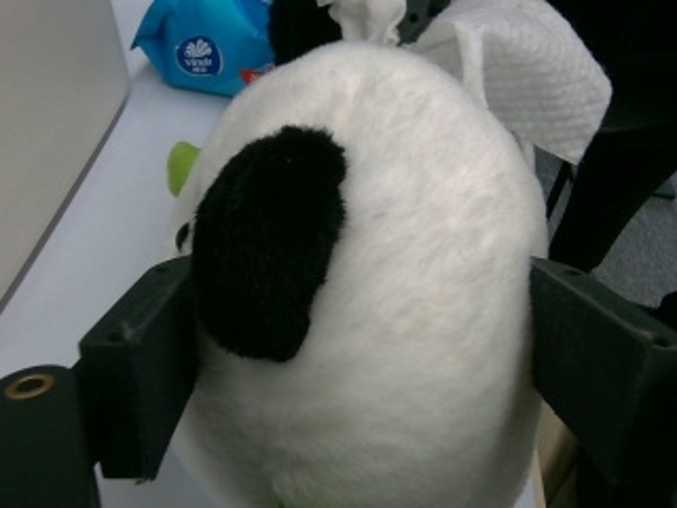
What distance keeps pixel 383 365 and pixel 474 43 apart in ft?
0.336

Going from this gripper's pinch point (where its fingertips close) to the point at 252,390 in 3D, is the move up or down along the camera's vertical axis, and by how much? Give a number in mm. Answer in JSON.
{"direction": "down", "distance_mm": 18}

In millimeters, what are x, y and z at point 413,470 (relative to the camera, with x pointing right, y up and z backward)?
(13, -38, -81)

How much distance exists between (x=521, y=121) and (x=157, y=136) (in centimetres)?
25.4

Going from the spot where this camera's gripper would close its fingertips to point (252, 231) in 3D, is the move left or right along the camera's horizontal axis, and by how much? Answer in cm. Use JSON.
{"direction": "left", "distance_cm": 1.9}

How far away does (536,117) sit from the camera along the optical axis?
0.151 metres

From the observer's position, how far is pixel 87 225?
0.895 ft

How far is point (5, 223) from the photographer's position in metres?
0.224

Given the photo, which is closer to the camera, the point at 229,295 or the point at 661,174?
the point at 229,295

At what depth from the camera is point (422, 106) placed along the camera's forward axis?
0.296ft

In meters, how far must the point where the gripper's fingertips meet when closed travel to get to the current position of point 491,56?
0.083

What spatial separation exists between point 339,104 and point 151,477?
2.89 inches

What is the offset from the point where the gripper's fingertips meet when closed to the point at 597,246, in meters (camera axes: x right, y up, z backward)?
(0.269, 0.015, -0.381)

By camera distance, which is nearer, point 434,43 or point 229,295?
point 229,295

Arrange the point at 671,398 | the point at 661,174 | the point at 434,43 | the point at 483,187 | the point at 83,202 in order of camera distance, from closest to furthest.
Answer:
the point at 671,398, the point at 483,187, the point at 434,43, the point at 83,202, the point at 661,174

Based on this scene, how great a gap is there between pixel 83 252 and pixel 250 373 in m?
0.225

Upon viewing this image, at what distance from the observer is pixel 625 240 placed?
3.861 feet

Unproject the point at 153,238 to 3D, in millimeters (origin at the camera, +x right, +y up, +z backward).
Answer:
(-112, 10, -273)

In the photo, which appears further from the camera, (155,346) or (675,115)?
(675,115)

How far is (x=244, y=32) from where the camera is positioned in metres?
0.305

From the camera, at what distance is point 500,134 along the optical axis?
0.096 m

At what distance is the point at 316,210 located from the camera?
3.06 inches

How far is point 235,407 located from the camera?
8.7 cm

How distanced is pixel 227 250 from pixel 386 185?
31mm

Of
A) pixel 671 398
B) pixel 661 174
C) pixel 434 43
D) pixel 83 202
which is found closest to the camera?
pixel 671 398

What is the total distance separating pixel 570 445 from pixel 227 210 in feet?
1.243

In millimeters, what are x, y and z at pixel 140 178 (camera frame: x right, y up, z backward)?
(-130, 49, -297)
